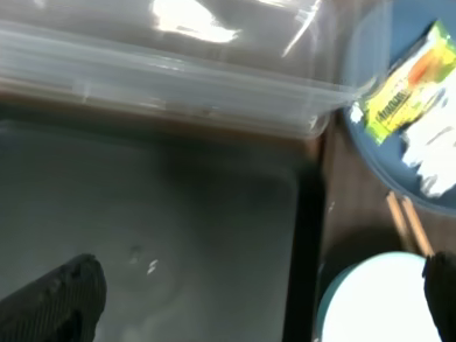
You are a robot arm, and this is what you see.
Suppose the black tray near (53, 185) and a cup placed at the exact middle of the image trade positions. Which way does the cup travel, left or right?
left
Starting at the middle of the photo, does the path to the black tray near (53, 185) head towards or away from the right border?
away from
